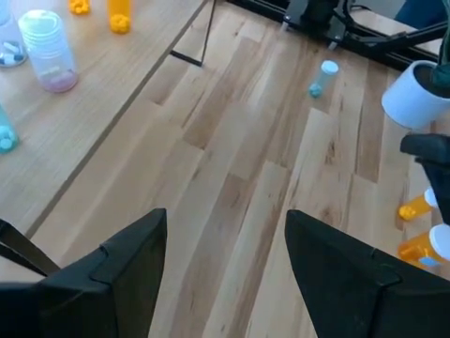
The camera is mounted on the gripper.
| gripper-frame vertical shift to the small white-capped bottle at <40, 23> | Up 84 mm. |
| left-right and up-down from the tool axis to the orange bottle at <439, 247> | Right 267 mm, down 150 mm. |
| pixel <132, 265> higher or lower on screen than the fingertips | Lower. |
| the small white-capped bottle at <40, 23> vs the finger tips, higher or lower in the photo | Higher. |
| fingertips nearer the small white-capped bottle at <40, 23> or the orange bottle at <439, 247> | The small white-capped bottle. |
